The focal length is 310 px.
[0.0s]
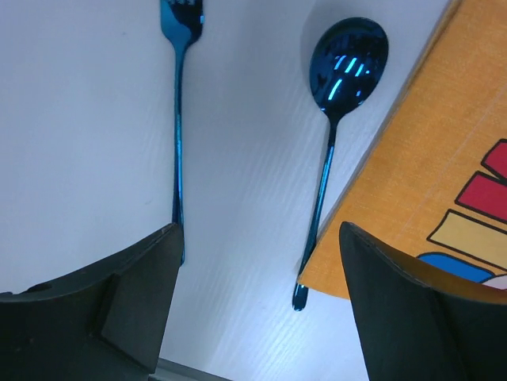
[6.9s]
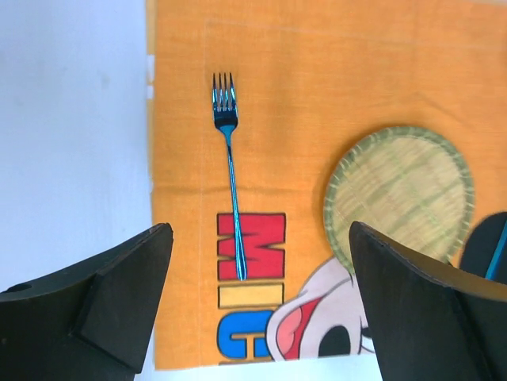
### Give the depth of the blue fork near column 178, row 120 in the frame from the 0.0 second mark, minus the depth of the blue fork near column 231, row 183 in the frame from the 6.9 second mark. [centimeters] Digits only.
-13

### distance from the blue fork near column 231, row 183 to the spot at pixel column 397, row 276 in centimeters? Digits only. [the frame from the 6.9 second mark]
24

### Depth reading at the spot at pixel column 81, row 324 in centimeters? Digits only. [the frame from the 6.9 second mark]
8

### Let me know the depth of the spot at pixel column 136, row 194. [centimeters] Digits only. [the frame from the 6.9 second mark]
31

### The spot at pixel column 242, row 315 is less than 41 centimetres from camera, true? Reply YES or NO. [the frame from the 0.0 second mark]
YES

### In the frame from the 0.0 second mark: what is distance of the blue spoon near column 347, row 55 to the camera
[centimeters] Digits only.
15

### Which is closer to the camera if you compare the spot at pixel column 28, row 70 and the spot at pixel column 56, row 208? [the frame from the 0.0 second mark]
spot at pixel column 28, row 70

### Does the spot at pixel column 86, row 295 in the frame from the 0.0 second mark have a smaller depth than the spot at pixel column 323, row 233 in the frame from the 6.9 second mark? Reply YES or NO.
YES

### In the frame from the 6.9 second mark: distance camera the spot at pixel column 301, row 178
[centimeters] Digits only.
33

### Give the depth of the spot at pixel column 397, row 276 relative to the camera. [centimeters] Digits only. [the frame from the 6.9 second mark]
10

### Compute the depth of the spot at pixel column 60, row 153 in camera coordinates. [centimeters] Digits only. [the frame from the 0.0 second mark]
21

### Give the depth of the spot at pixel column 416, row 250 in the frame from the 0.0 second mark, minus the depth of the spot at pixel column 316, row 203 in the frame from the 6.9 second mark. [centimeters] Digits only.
-12

